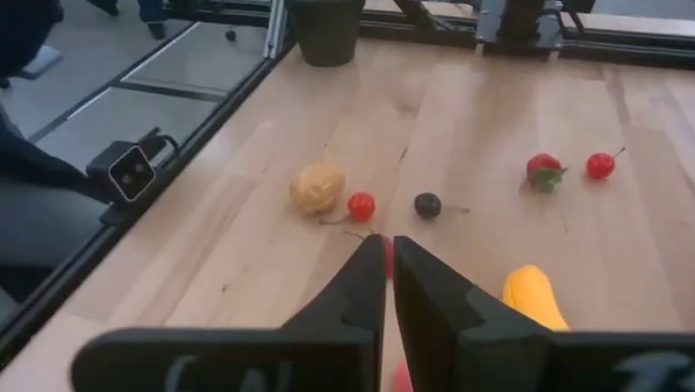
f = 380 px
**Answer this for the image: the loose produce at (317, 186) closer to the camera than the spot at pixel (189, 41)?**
yes

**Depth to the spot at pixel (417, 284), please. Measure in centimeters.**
Somewhere near 7.9 cm.

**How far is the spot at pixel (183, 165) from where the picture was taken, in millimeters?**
Depth: 431 mm.

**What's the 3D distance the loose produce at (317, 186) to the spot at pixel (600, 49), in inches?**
approx 19.9 in

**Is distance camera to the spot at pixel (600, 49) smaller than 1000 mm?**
yes

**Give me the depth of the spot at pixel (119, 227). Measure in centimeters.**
35.9 cm or so.

